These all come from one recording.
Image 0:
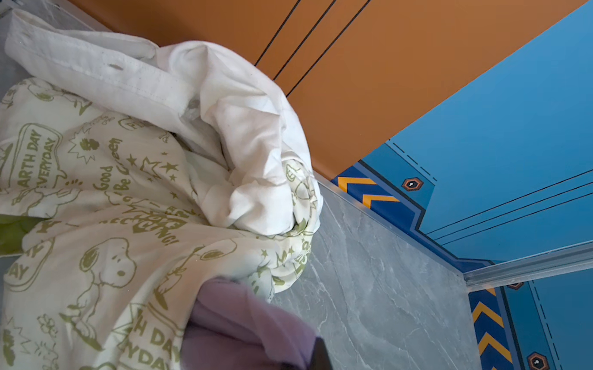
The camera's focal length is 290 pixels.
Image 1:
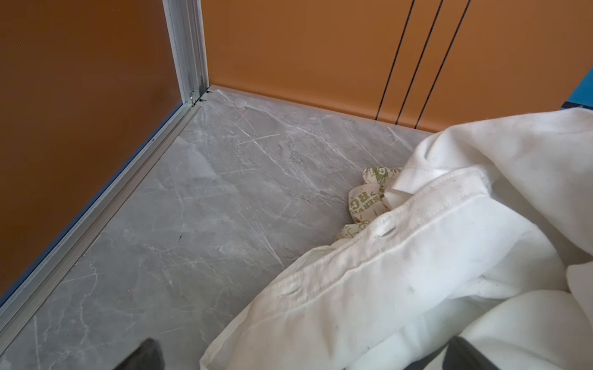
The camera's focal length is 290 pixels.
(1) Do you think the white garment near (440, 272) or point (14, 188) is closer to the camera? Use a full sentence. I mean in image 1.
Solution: From the camera's viewpoint, the closer of the white garment near (440, 272) and point (14, 188) is the white garment near (440, 272).
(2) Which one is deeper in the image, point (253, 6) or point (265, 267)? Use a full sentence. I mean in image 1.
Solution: Of point (265, 267) and point (253, 6), the more remote from the camera is point (253, 6).
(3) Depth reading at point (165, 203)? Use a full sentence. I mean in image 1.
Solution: The range from the camera to point (165, 203) is 13.0 inches.
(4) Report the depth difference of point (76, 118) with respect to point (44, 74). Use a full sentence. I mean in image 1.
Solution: Point (76, 118) is more remote from the camera than point (44, 74) by 1.8 inches.
